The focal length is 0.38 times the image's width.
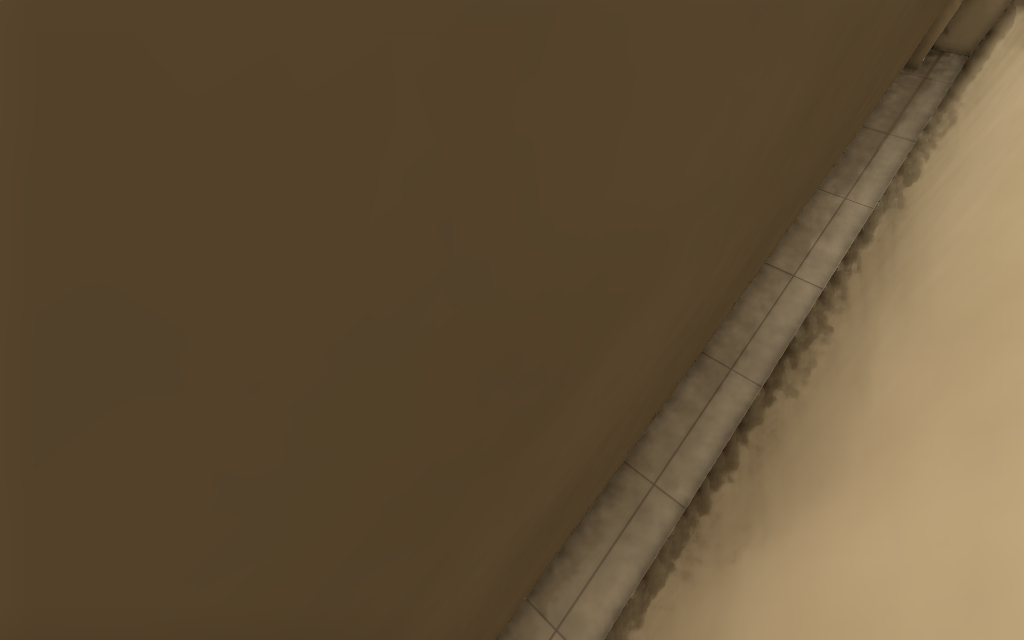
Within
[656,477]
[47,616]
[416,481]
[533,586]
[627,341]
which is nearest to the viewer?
[47,616]

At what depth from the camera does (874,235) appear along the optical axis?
113.4 centimetres

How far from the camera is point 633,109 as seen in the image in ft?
0.420

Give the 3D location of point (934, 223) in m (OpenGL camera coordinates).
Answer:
(0.659, 0.150, -0.648)

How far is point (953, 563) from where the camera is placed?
0.209 meters

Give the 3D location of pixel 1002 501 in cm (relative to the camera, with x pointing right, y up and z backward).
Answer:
(24.3, -9.0, -20.6)

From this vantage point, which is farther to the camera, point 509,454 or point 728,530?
point 728,530

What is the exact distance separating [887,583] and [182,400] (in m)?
0.355

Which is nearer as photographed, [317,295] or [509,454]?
[317,295]

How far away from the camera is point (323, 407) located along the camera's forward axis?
3.58 inches

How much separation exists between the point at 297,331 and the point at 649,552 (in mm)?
1263

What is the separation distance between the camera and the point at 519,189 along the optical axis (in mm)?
104

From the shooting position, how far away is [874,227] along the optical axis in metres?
1.232

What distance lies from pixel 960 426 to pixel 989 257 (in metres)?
0.235

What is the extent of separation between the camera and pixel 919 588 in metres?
0.219

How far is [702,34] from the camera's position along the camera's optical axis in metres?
0.137

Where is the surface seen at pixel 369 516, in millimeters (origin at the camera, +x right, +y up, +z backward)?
(-47, -64, -136)

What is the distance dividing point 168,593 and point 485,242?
0.100 metres

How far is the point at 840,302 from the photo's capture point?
3.167 feet

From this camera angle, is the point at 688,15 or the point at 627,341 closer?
the point at 688,15

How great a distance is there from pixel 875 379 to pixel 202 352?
607 millimetres

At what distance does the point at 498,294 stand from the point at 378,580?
0.450 feet

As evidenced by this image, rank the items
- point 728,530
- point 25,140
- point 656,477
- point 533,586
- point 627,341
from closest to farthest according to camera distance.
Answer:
point 25,140
point 627,341
point 728,530
point 533,586
point 656,477
